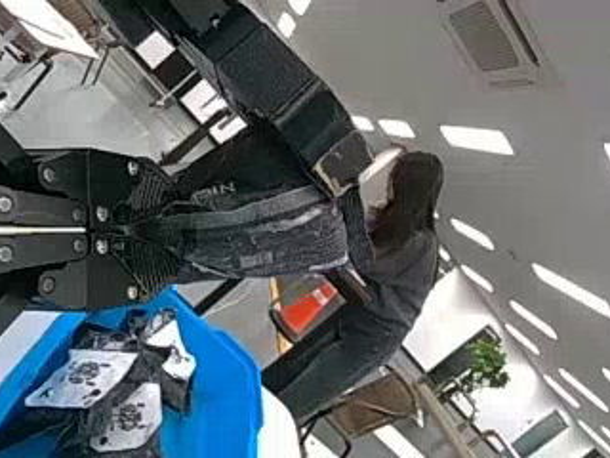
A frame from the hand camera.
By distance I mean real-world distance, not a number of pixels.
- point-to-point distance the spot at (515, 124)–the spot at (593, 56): 1.28 metres.
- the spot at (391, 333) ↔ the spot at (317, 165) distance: 1.50 metres.
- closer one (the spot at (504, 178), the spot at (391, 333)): The spot at (391, 333).
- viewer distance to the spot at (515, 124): 3.54 metres.
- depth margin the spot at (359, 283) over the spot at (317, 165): 1.14 metres.
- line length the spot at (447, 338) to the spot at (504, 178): 4.65 metres.
